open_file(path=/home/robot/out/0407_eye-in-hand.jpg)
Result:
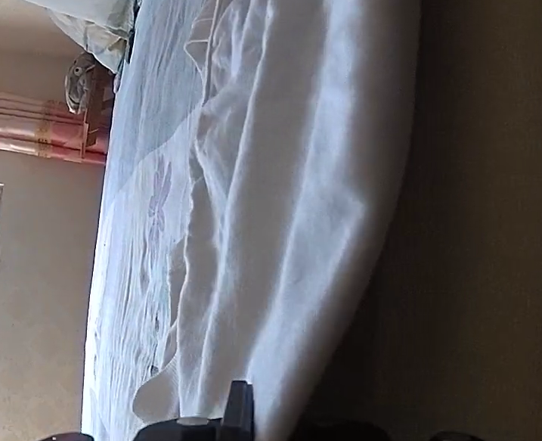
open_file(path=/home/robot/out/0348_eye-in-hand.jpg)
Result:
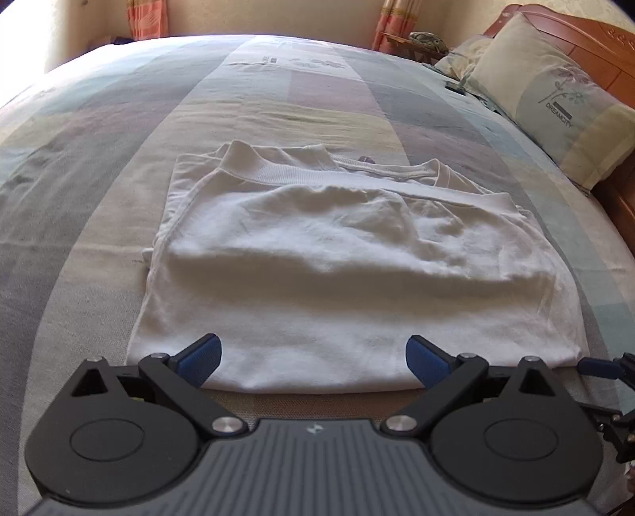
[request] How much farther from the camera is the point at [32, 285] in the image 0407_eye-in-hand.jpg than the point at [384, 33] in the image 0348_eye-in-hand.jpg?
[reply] 1.03 metres
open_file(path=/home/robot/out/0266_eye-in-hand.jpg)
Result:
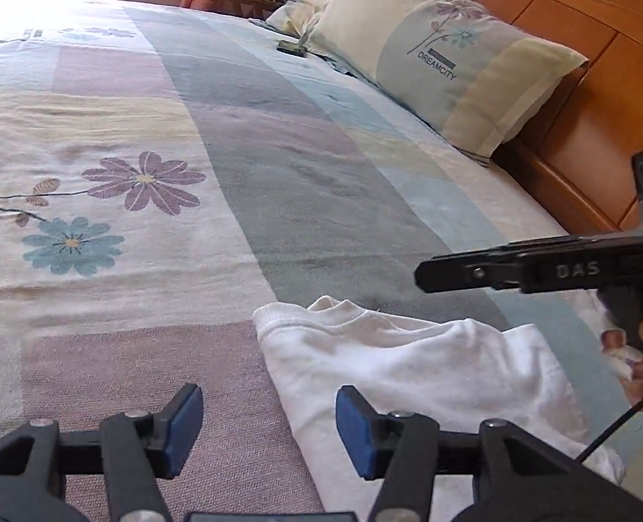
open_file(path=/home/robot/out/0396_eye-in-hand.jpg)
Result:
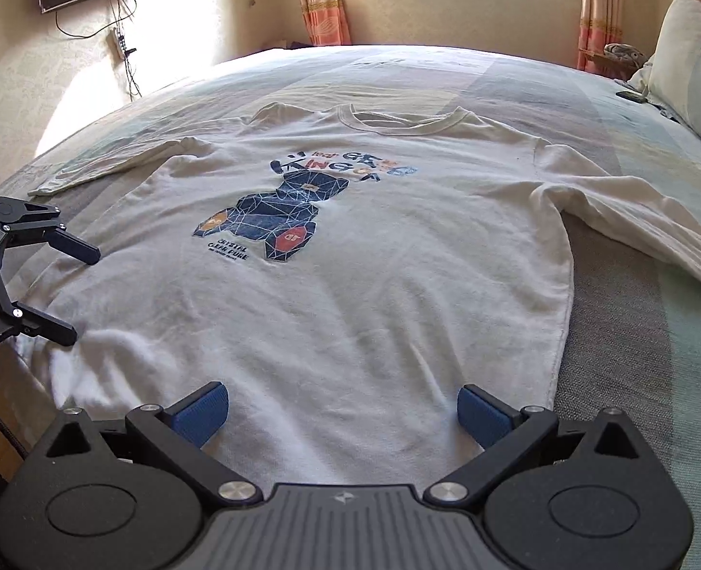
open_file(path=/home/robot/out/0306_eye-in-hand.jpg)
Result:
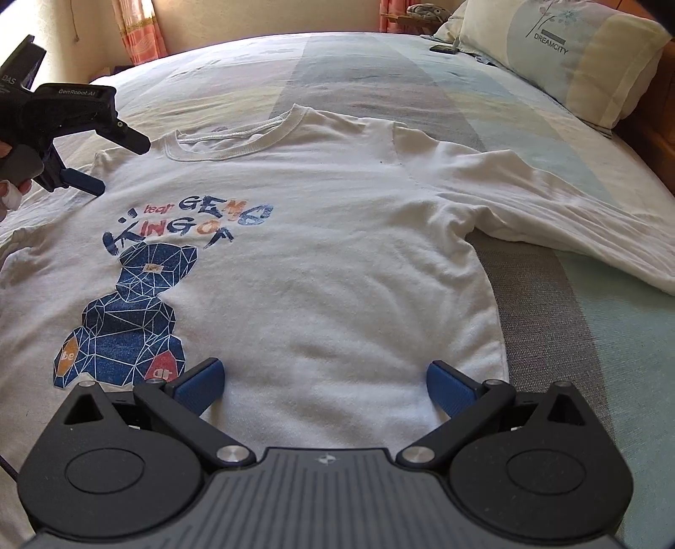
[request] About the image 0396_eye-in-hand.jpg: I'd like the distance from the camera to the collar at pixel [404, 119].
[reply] About 0.41 metres
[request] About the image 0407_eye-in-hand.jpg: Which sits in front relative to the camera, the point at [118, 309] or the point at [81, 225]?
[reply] The point at [118, 309]
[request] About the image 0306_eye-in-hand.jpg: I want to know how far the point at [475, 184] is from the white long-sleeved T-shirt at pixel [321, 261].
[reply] About 0.15 metres
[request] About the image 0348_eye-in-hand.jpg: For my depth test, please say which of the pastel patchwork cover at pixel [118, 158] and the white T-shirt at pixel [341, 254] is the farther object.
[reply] The pastel patchwork cover
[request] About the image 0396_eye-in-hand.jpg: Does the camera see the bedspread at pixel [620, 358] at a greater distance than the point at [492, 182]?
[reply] No
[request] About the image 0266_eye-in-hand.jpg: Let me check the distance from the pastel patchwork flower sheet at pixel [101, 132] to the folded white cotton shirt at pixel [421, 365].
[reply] About 0.36 metres
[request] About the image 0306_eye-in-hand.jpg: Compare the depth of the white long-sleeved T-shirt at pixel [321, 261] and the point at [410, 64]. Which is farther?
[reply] The point at [410, 64]
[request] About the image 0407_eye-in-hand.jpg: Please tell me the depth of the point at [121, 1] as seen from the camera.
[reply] About 1.23 metres
